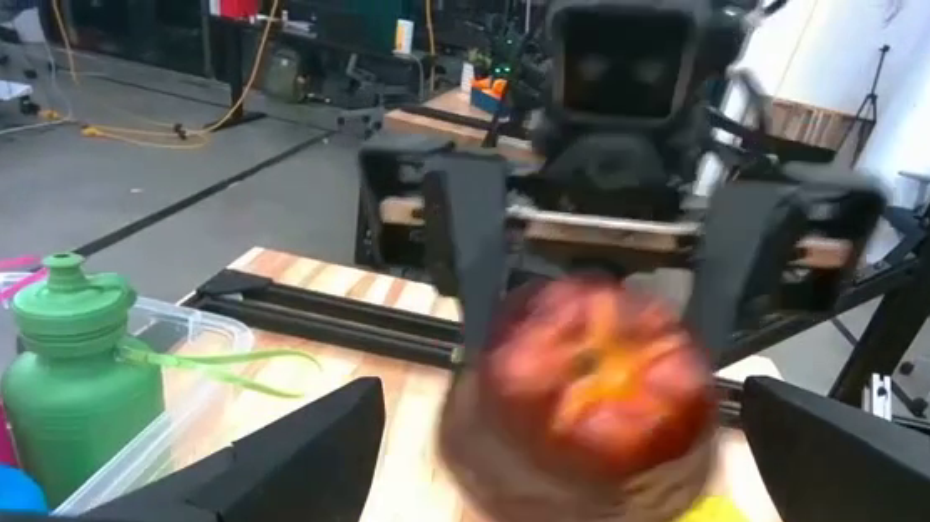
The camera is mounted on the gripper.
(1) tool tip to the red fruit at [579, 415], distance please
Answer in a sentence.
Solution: The red fruit at [579, 415] sits 4 mm from the gripper's fingertips.
